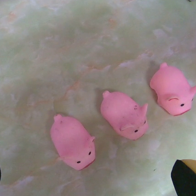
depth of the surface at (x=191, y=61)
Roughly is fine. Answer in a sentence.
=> From the viewpoint of this photo, the surface at (x=191, y=61) is 8 inches away.
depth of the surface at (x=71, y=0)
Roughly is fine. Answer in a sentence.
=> From the viewpoint of this photo, the surface at (x=71, y=0) is 9 inches away.
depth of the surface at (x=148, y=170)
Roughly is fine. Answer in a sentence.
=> From the viewpoint of this photo, the surface at (x=148, y=170) is 6 inches away.
